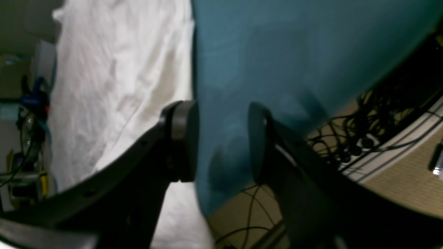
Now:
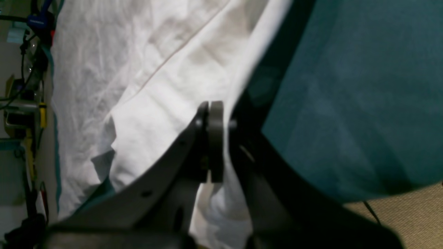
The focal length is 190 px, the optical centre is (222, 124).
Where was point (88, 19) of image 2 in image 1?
[77, 96]
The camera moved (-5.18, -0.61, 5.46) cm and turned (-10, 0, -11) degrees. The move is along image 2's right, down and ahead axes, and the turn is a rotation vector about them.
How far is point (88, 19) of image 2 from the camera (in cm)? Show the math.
Same point in image 1: (77, 96)
Lens distortion: small
With the camera's turn undone = (77, 96) rotated by (10, 0, 11) degrees = (81, 32)
Parallax in y = 32 - 19 = 13 px
Pixels from centre = 32 - 124 = -92 px
Depth = (focal length * move down - pixels from centre * move ahead) / parallax = (190 * (-0.61) - (-92) * 5.46) / 13 = (-115.9 - (-502.32)) / 13 = 386.42 / 13 = 29.7 cm
